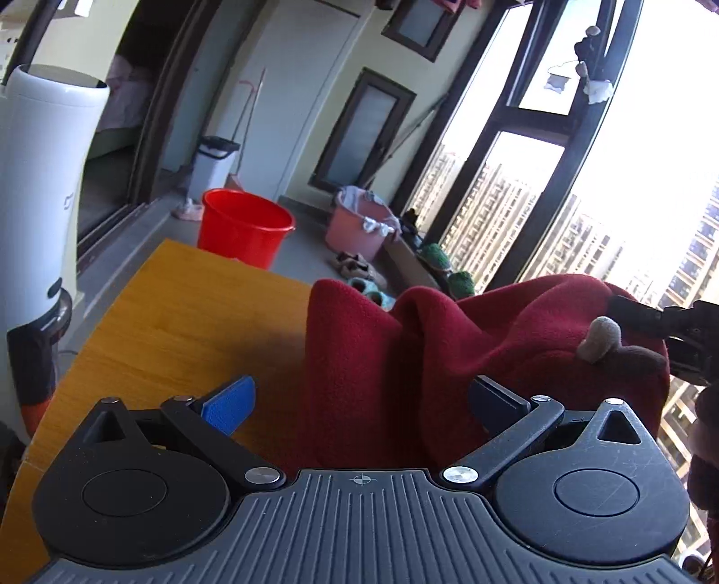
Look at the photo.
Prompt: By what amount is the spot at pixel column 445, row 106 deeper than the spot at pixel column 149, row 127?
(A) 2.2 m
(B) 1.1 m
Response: (B)

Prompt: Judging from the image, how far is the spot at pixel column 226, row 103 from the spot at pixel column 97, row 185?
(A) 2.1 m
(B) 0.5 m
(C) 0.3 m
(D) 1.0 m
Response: (D)

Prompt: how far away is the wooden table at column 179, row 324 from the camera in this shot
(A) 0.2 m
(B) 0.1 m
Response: (A)

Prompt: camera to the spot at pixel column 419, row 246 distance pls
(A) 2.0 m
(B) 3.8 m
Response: (A)

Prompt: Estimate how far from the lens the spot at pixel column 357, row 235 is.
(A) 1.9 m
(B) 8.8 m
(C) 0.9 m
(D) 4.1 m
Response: (A)

